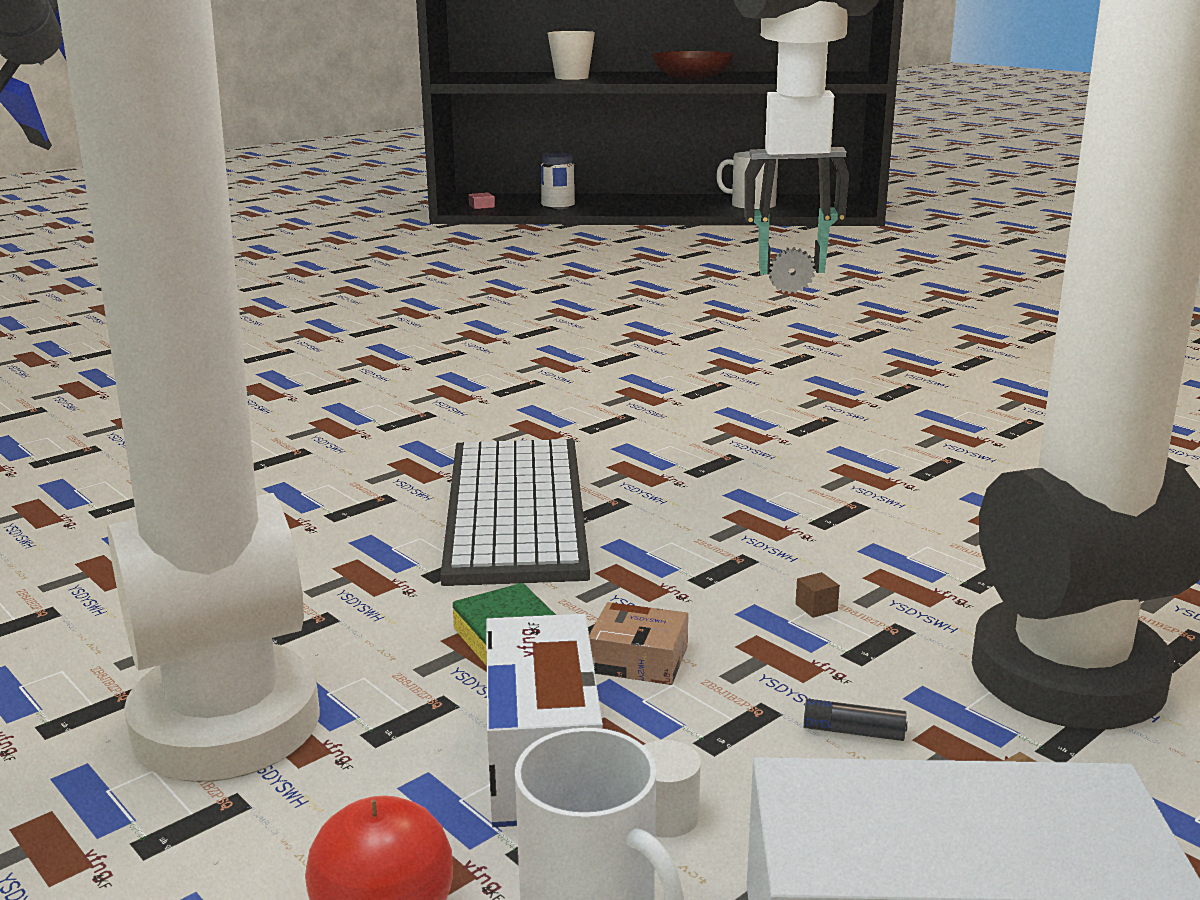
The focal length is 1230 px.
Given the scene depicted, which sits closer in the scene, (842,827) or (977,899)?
(977,899)

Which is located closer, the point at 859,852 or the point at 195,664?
the point at 859,852

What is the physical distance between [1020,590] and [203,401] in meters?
0.57

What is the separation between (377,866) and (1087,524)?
1.670ft

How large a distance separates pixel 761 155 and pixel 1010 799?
0.75 m

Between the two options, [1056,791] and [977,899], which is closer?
[977,899]

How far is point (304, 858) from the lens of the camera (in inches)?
29.69

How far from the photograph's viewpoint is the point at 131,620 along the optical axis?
2.520 feet

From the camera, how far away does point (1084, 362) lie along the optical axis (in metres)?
0.81

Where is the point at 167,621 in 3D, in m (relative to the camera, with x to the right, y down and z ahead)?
(-0.275, 0.109, 0.778)

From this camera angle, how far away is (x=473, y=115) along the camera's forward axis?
101.04 inches

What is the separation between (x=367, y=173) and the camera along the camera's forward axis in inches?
116.34

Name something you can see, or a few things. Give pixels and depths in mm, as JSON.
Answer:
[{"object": "keyboard", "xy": [515, 515], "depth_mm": 1168}, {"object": "cylinder", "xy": [675, 787], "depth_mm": 755}]

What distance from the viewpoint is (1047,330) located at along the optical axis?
1751 millimetres

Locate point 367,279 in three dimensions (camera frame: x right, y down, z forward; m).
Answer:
(-0.386, -0.283, 2.035)

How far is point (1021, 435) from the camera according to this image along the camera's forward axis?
1.38 meters

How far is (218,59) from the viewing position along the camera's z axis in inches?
127.29

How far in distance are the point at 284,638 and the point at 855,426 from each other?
716 mm
